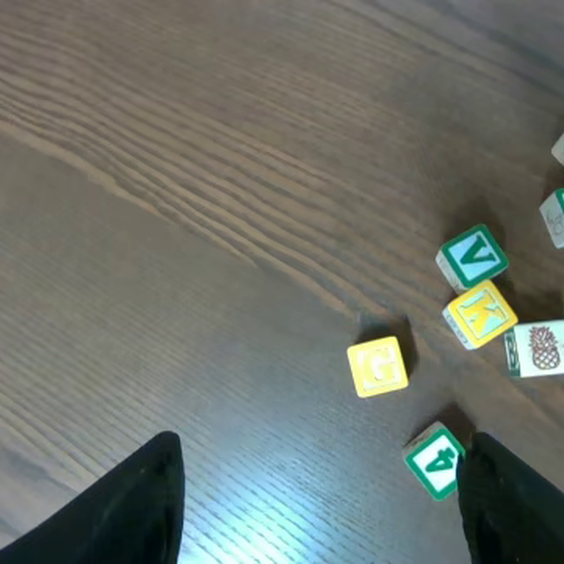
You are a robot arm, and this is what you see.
Robot, how far forward along the approach axis is the pineapple drawing from your fingertips?
Answer: around 17.1 cm
The pineapple drawing: left or right of the hand?
Answer: right
